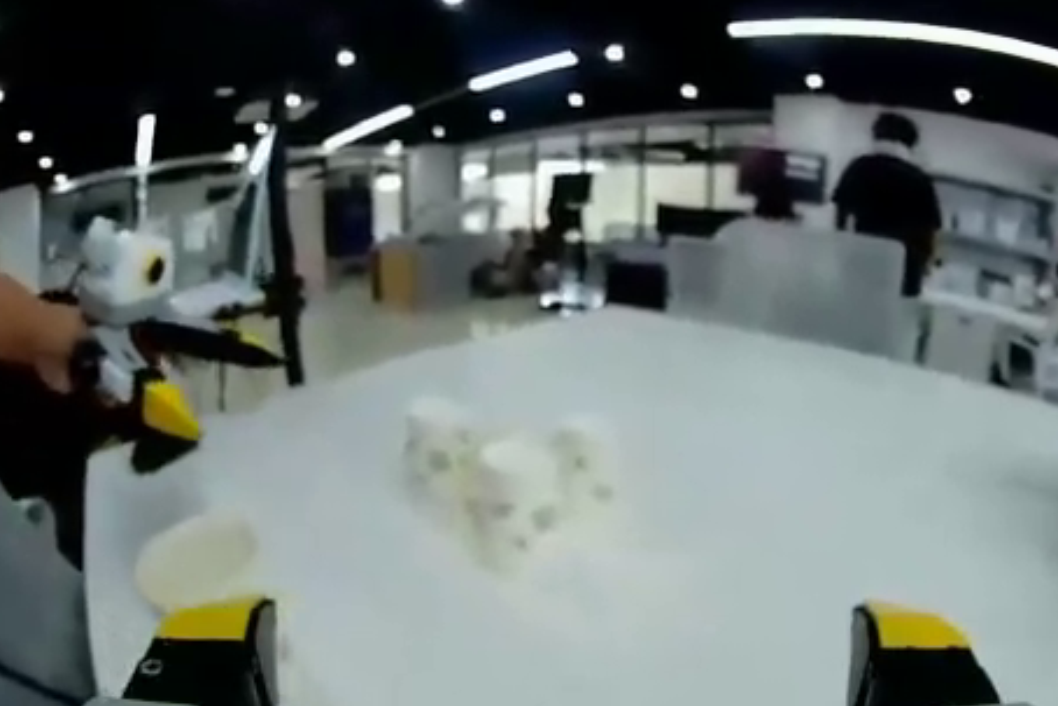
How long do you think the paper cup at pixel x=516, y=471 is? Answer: about 0.091 m
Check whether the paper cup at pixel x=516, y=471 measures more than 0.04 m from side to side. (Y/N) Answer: Y
